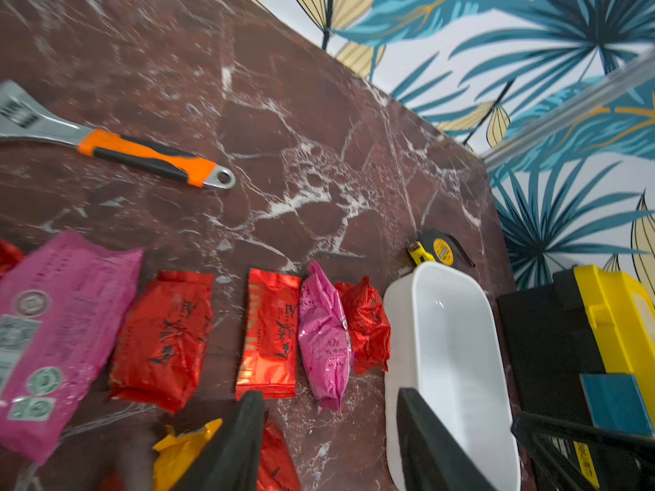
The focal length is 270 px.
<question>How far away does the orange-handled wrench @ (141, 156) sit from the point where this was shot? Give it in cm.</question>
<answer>23.9</answer>
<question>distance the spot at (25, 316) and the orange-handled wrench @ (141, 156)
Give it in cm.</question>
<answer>13.6</answer>
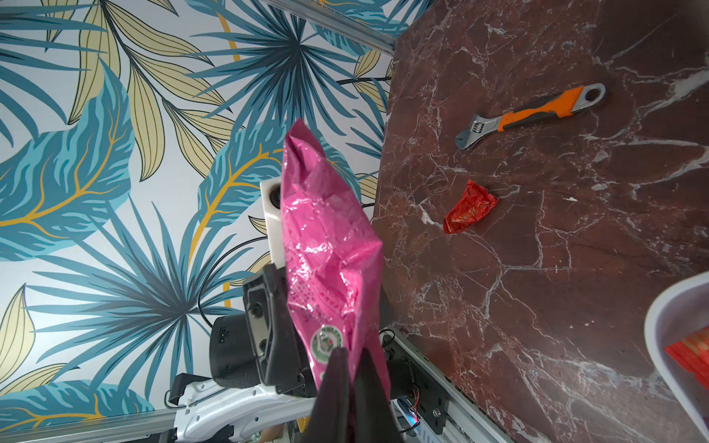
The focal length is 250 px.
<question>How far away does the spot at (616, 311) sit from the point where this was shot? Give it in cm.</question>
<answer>25.2</answer>
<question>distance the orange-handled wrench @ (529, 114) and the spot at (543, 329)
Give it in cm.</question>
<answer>26.0</answer>
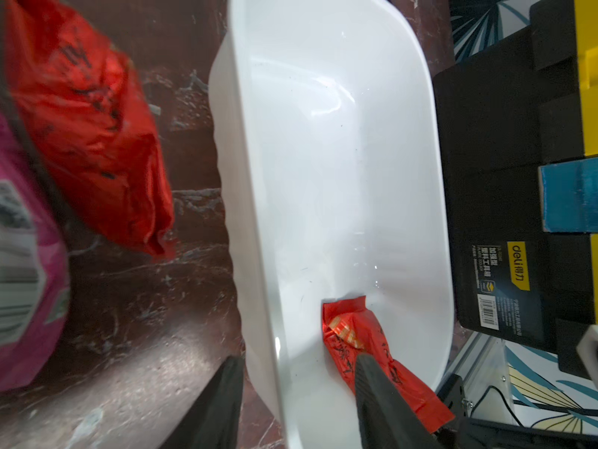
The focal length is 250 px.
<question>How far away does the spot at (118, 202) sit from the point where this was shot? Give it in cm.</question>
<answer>9.7</answer>
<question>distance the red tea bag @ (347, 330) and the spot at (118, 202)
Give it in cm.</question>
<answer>16.9</answer>
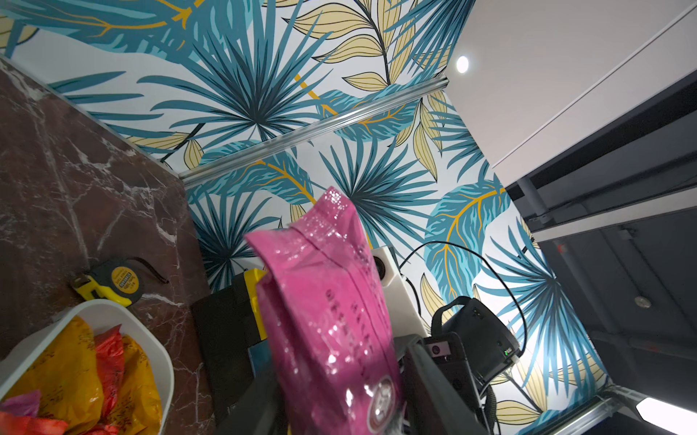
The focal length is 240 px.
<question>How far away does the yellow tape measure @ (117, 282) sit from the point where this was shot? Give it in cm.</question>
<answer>34.4</answer>
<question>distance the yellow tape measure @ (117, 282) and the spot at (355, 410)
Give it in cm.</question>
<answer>42.8</answer>
